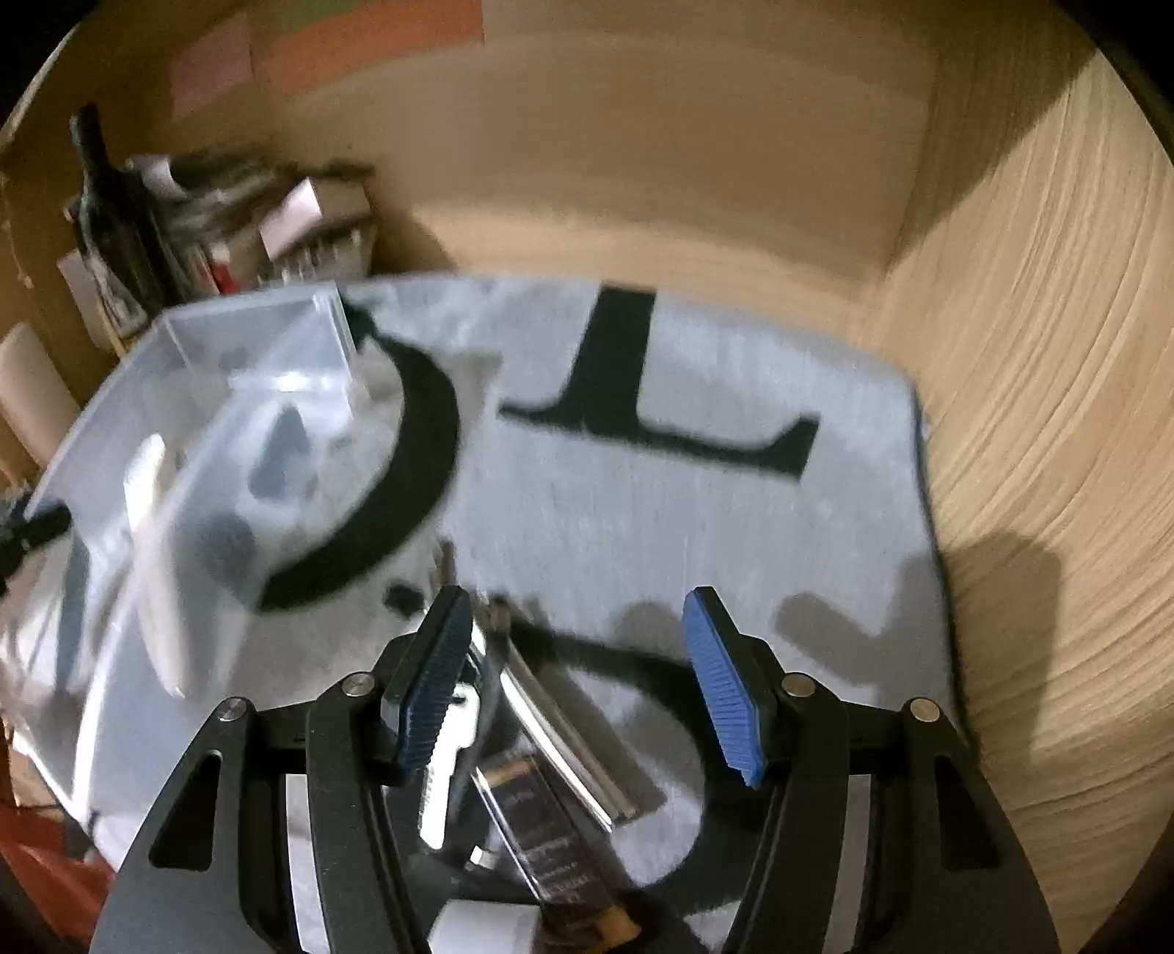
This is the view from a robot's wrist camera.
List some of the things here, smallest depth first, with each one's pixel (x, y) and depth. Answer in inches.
silver metal rod: [541, 718], 5.5 in
white key: [457, 732], 5.5 in
small white box: [314, 205], 10.1 in

